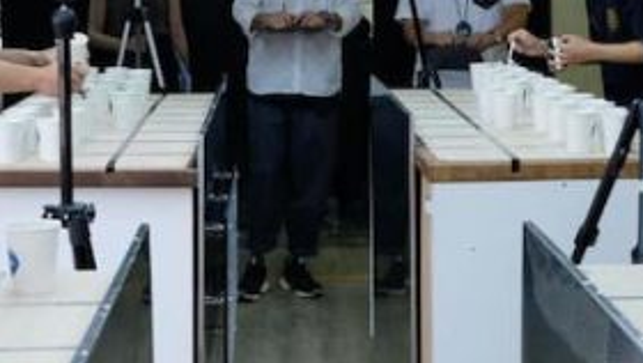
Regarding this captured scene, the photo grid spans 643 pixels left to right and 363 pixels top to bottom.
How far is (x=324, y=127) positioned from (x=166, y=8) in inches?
50.9

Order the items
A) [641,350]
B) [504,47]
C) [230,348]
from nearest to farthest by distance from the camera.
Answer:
1. [641,350]
2. [230,348]
3. [504,47]

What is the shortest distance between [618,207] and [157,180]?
100 centimetres

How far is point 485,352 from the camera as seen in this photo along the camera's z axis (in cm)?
338

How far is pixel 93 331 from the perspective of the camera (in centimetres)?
183

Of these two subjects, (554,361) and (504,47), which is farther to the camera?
(504,47)

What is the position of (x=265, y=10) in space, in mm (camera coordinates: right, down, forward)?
(-220, -669, 6051)

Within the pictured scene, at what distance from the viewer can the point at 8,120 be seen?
3465 mm

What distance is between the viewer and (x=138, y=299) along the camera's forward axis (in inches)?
91.0

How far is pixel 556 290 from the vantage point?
6.71 feet

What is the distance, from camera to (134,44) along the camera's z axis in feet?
21.4

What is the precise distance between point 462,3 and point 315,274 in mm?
1311

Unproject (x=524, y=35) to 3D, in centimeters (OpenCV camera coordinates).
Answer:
(64, -46, 485)

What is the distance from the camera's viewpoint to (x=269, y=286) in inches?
244

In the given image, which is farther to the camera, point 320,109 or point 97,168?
point 320,109

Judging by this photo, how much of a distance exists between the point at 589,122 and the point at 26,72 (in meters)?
1.28

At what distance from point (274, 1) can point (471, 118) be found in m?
2.05

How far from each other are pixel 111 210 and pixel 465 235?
0.76 meters

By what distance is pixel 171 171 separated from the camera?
10.9 feet

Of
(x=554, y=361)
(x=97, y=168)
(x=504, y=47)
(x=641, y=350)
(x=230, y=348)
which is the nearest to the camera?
(x=641, y=350)

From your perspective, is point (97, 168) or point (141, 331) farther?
point (97, 168)

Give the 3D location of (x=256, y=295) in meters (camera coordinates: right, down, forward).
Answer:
(-0.25, 0.43, 5.98)

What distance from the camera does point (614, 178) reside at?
2875 mm
